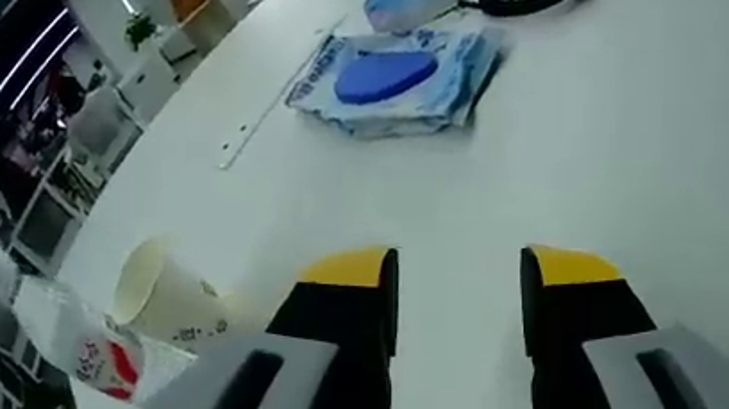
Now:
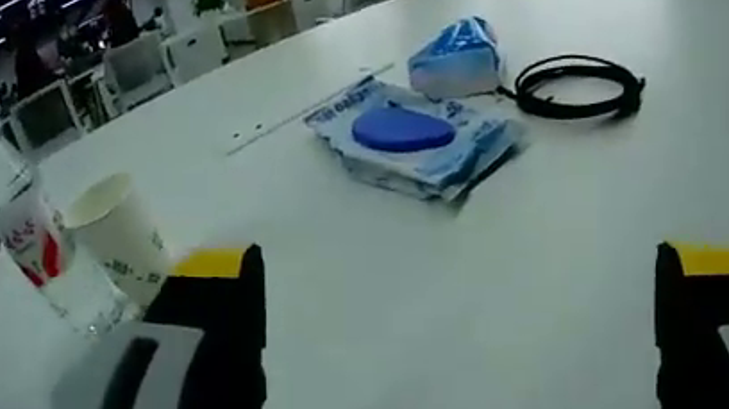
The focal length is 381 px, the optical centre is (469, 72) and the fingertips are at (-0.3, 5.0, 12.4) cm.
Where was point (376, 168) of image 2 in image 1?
[376, 121]
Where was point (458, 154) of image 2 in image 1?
[451, 78]
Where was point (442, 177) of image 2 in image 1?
[446, 106]
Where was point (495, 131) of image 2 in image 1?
[476, 43]
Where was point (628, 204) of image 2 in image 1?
[628, 74]
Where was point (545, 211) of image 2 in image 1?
[555, 103]
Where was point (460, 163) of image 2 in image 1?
[456, 86]
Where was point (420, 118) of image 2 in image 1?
[397, 57]
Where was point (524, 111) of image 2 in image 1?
[493, 16]
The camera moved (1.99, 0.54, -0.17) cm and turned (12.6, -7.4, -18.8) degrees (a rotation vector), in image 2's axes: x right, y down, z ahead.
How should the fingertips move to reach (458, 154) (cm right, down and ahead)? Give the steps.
In image 1: (451, 78)
Lens distortion: small
Without the rotation = (451, 78) rotated by (-12.6, 7.4, 18.8) degrees = (485, 164)
Disparity in x = 485 - 458 = 27 px
Pixels from centre = 485 - 469 = 16 px
Depth = (focal length · move right - pixels from centre · move ahead) / disparity = (381 · 1.99 - 16 · (-0.17)) / 27 = (758.19 - (-2.72)) / 27 = 760.91 / 27 = 28.2 cm
Right of the camera = (x - centre x) · depth / focal length = (458 - 469) · 28.2 / 381 = -0.8 cm
Down from the camera = (y - centre y) · depth / focal length = (154 - 72) · 28.2 / 381 = 6.1 cm
Offset = (right, down, depth) - fingertips = (-0.8, 6.1, 28.2) - (-0.3, 5.0, 12.4) = (-0.5, 1.1, 15.8) cm
Between the fingers? no
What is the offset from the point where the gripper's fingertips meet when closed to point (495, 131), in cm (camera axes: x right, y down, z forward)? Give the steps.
In image 1: (476, 43)
Lens distortion: small
Without the rotation = (476, 43) rotated by (-12.6, 7.4, 18.8) degrees = (521, 138)
Disparity in x = 521 - 495 = 26 px
Pixels from centre = 521 - 469 = 52 px
Depth = (focal length · move right - pixels from centre · move ahead) / disparity = (381 · 1.99 - 52 · (-0.17)) / 26 = (758.19 - (-8.84)) / 26 = 767.03 / 26 = 29.5 cm
Right of the camera = (x - centre x) · depth / focal length = (495 - 469) · 29.5 / 381 = 2.0 cm
Down from the camera = (y - centre y) · depth / focal length = (131 - 72) · 29.5 / 381 = 4.6 cm
Offset = (right, down, depth) - fingertips = (2.0, 4.6, 29.5) - (-0.3, 5.0, 12.4) = (2.3, -0.4, 17.1) cm
Between the fingers? no
